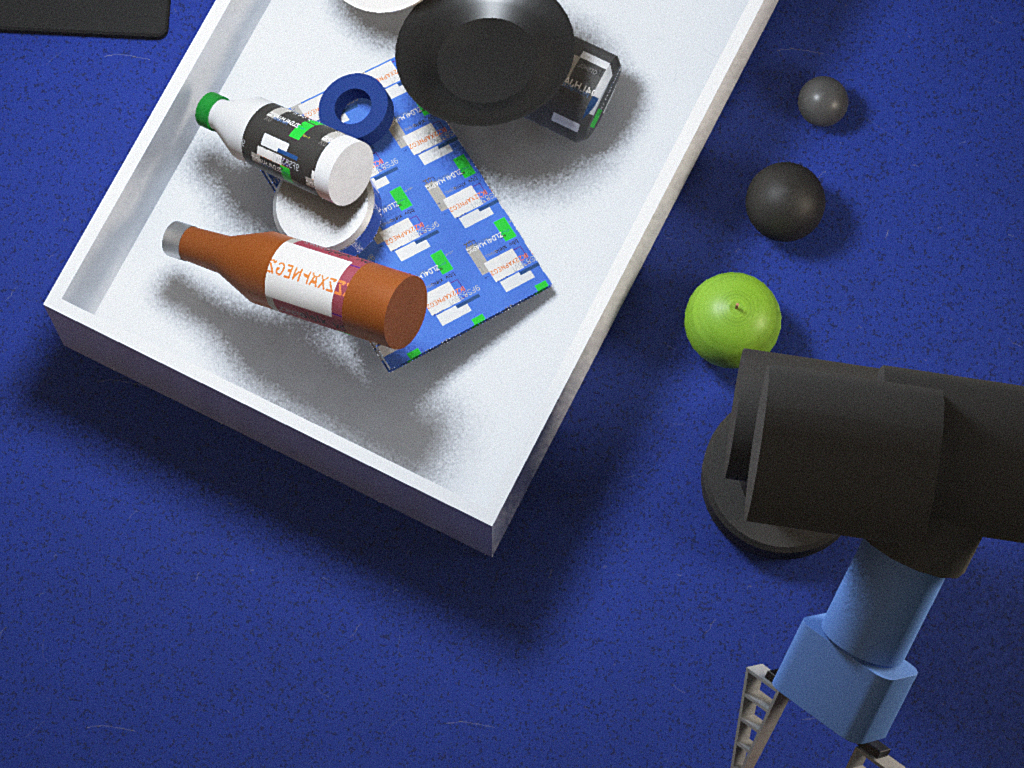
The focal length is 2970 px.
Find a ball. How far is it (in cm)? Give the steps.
Pixel: (785, 201)
Opposite edges: (767, 237), (803, 166)
Size in the image = sqrt((803 - 767)^2 + (237 - 166)^2) = 80 px
Actual size: about 6.6 cm
Distance = focal length * actual size / size in the image = 2970 * 6.6 / 80 = 245.0 cm
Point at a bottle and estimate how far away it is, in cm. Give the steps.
Pixel: (289, 146)
Opposite edges: (269, 173), (296, 113)
Size in the image = sqrt((296 - 269)^2 + (173 - 113)^2) = 66 px
Actual size: about 5.3 cm
Distance = focal length * actual size / size in the image = 2970 * 5.3 / 66 = 238.5 cm
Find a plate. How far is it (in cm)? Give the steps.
Pixel: (484, 58)
Opposite edges: (396, 63), (571, 63)
Size in the image = 571 - 396 = 175 px
Actual size: about 14.4 cm
Distance = focal length * actual size / size in the image = 2970 * 14.4 / 175 = 244.4 cm
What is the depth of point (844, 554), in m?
2.434
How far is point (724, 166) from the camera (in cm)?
252.0
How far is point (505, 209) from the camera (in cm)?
250.5
